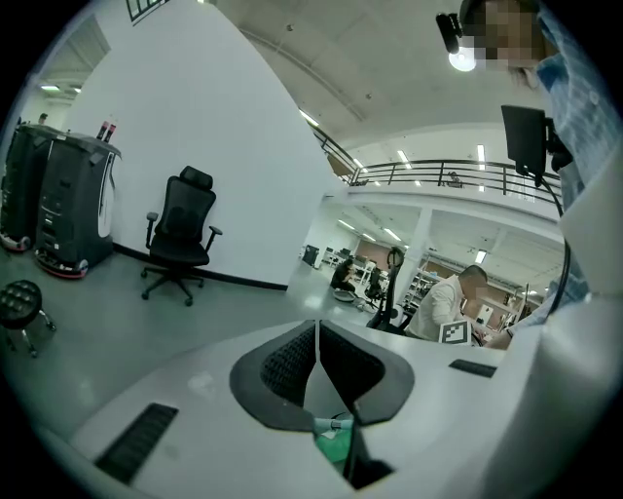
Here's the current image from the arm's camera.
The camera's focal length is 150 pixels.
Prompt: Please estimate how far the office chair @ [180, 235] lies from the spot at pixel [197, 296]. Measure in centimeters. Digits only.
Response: 60.8

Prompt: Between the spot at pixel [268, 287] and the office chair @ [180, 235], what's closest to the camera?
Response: office chair @ [180, 235]

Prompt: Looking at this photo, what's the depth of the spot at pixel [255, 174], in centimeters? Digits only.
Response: 150.0

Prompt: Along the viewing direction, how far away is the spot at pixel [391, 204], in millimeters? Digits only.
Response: 2961

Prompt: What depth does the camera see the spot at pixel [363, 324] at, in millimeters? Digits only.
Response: 2056

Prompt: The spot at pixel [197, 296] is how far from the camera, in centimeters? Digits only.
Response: 114.1

